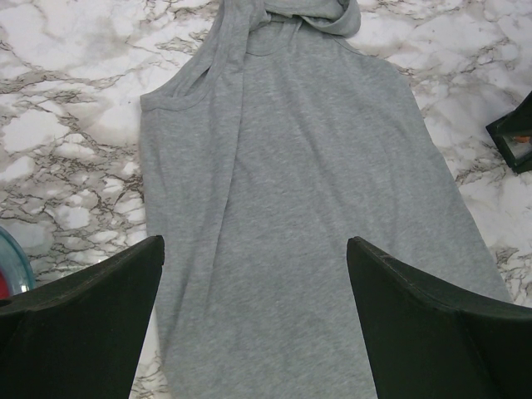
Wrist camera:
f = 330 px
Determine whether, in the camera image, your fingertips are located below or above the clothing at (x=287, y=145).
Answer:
The fingertips appear below the clothing at (x=287, y=145) in the camera image.
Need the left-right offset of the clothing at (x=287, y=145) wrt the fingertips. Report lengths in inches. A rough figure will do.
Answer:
From here, 1 in right.
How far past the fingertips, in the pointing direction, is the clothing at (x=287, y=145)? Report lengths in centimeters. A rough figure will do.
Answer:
21 cm forward.
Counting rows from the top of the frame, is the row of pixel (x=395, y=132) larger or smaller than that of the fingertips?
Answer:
The row number is smaller for pixel (x=395, y=132).
